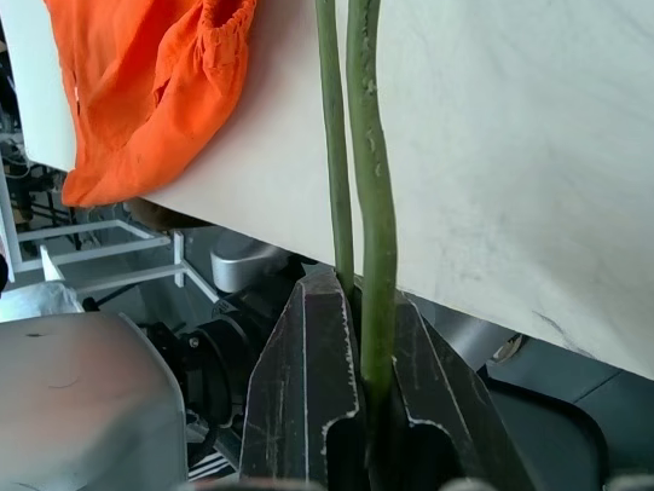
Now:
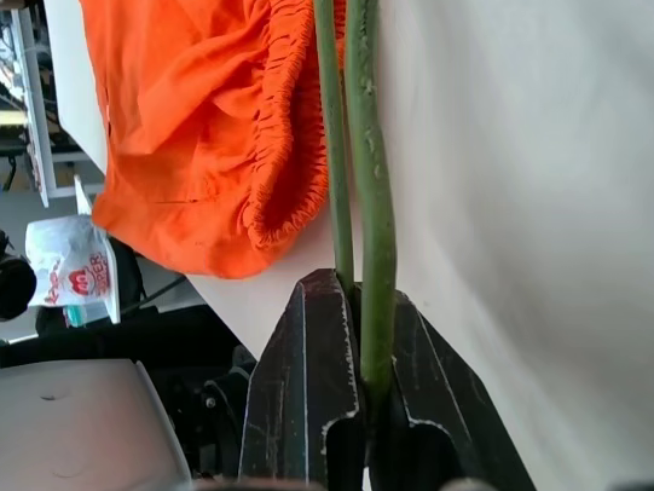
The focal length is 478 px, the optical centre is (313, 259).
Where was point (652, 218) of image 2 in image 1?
out of view
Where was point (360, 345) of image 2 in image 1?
on the gripper
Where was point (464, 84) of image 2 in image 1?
out of view
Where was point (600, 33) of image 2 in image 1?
out of view
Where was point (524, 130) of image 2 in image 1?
out of view
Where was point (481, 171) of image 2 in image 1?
out of view
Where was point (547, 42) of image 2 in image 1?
out of view
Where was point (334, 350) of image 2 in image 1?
on the gripper
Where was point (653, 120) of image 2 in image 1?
out of view
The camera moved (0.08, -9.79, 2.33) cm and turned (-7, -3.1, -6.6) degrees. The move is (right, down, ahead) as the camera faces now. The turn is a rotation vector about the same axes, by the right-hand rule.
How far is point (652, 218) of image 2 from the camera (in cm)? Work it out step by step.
Same point in image 1: out of view, so can't triangulate
Estimated depth ≈ 8.2 cm
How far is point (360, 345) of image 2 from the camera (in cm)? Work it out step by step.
Same point in image 1: it moves with the camera, so can't triangulate
Estimated depth ≈ 6.6 cm
